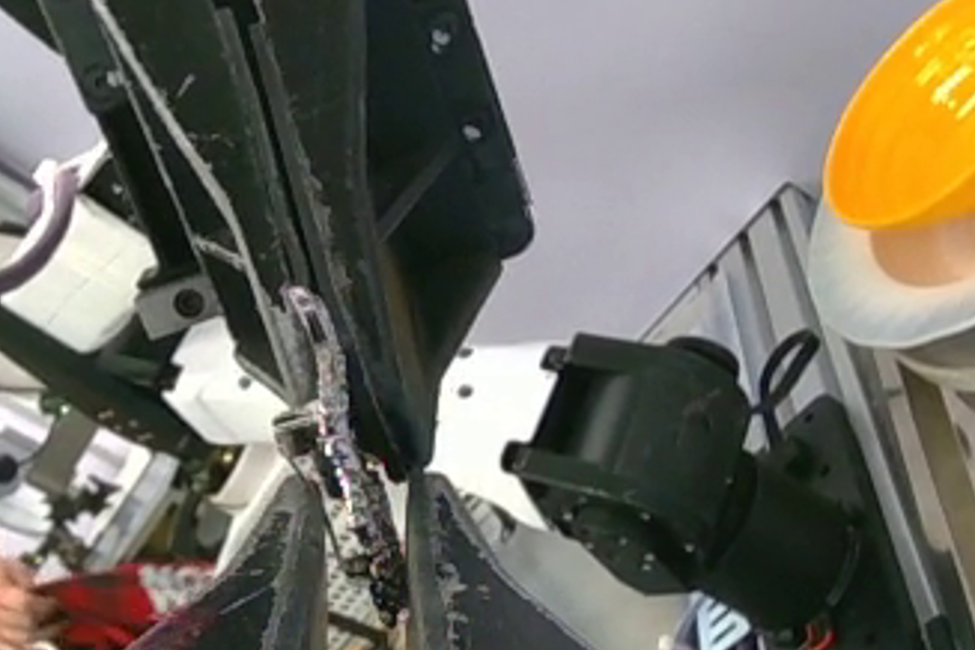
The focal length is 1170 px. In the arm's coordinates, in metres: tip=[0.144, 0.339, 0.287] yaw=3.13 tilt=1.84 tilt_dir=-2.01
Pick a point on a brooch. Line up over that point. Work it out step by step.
Brooch: pixel (338, 421)
Spot straight below the gripper: (376, 493)
Offset right in the image ~ 0.004 m
Offset up in the image ~ 0.004 m
Image right, in the arm's axes = (cos(yaw), sin(yaw)) = (cos(3.13), sin(3.13)) = (-1.000, 0.012)
Image up, in the arm's axes = (-sin(yaw), cos(yaw)) = (-0.012, -1.000)
Move = offset right * image right + offset up * image up = 0.004 * (-1.000, 0.012) + 0.004 * (-0.012, -1.000) = (-0.004, -0.004) m
New position = tip + move = (0.144, 0.339) + (-0.004, -0.004) = (0.140, 0.335) m
Length of the move = sqrt((-0.004)**2 + (-0.004)**2) = 0.006 m
Lined up to begin with (within 0.02 m)? 0.006 < 0.02, so yes
